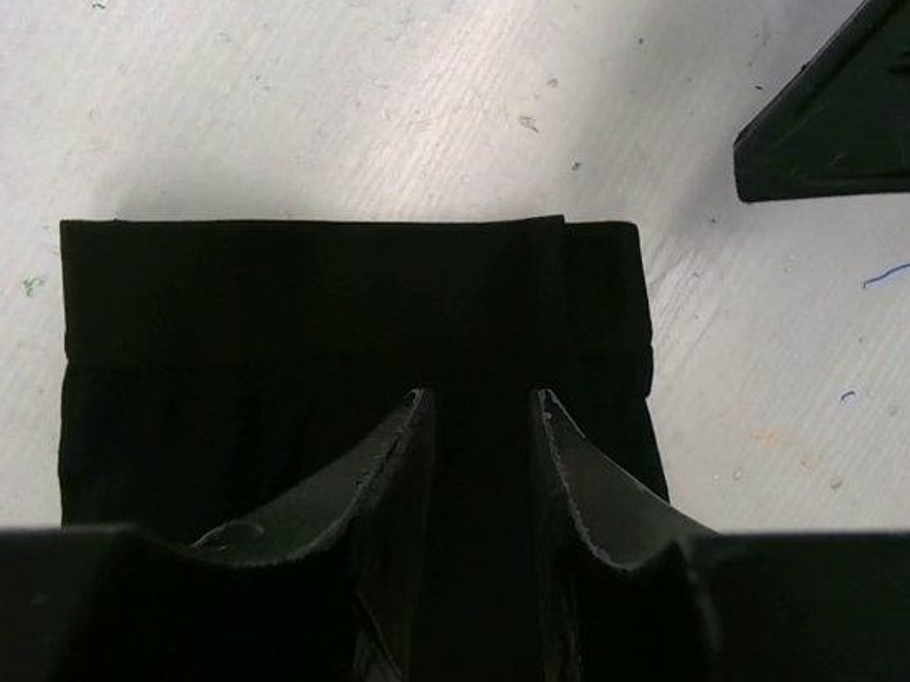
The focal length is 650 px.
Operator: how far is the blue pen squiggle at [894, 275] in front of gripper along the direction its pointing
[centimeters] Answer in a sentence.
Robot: The remaining forward travel before the fingers are even with the blue pen squiggle at [894, 275] is 6.9 cm.
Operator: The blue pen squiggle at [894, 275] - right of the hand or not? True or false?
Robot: true
